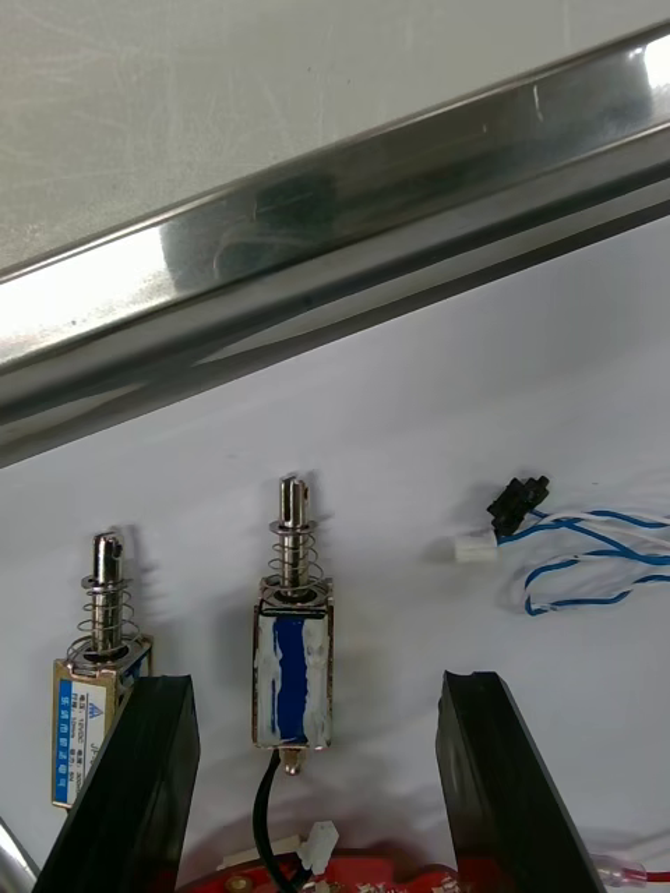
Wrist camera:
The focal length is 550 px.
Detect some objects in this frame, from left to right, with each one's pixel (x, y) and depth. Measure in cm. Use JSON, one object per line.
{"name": "metal solenoid", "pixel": [101, 666], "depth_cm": 10.3}
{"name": "metal frame", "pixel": [292, 257], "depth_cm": 7.2}
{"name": "metal solenoid", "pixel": [293, 617], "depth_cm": 10.5}
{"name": "blue white wire cable", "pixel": [617, 533], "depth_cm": 11.8}

